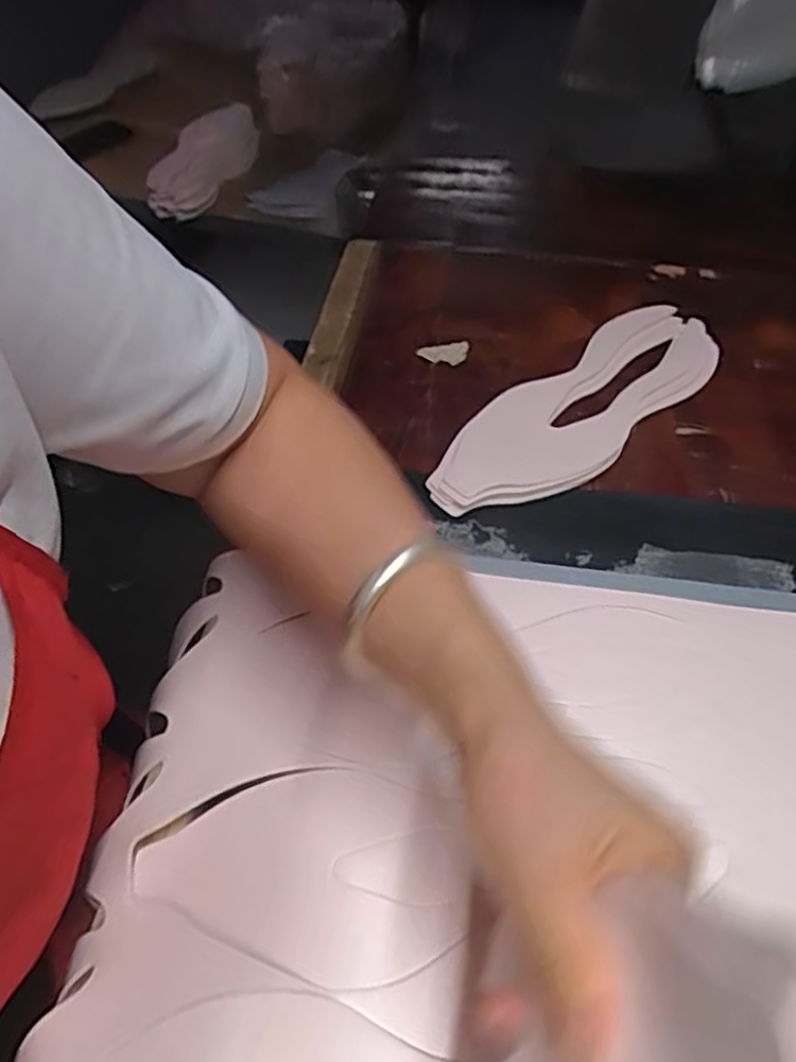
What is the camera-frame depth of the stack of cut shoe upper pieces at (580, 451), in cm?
57.4
